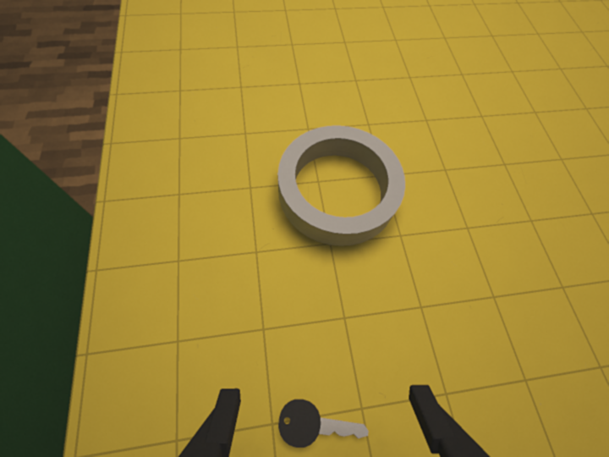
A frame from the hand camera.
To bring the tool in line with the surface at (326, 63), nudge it right.
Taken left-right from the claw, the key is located 0.4 cm left.
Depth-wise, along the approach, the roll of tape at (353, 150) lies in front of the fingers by 18.2 cm.
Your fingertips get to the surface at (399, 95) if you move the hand 9.3 cm right, 14.7 cm up and 24.7 cm forward.
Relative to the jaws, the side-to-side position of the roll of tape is 3.8 cm right.
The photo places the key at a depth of 21.5 cm.
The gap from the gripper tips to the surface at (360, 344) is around 9.7 cm.
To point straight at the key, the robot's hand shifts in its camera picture down.
